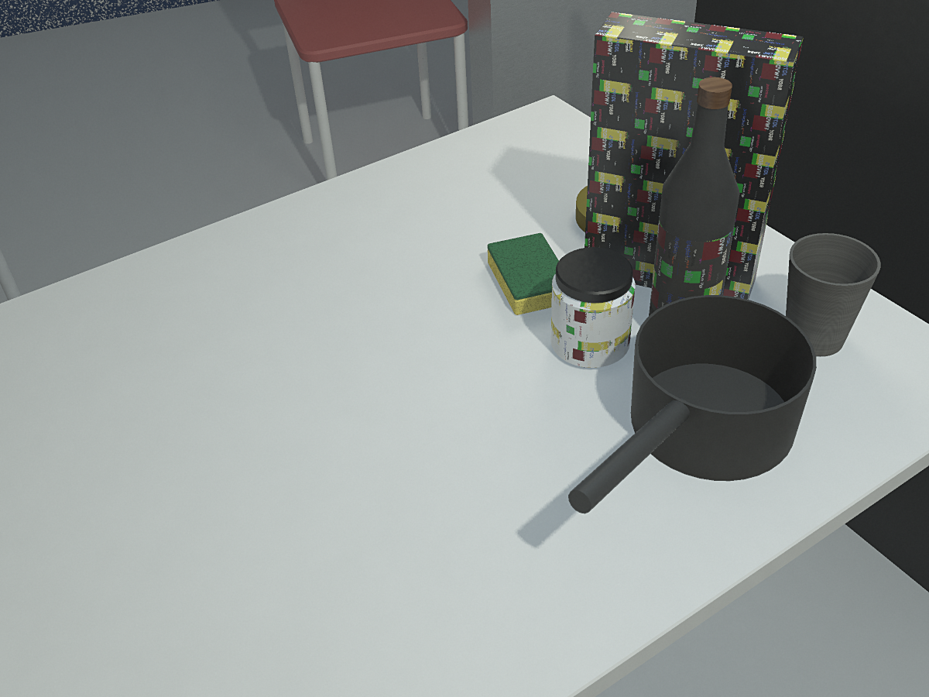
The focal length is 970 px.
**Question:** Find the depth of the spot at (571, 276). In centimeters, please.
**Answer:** About 101.3 cm.

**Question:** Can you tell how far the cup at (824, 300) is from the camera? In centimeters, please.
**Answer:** About 99.8 cm.

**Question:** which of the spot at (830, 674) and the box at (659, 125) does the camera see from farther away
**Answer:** The spot at (830, 674) is further.

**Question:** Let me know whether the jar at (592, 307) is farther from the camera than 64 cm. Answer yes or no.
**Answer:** Yes

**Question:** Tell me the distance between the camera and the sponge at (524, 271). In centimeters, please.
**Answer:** It's roughly 114.9 cm from the lens.

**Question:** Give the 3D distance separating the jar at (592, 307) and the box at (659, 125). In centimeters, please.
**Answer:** Around 20.5 cm.

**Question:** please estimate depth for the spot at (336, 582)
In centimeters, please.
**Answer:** I'd say 87.3 cm.

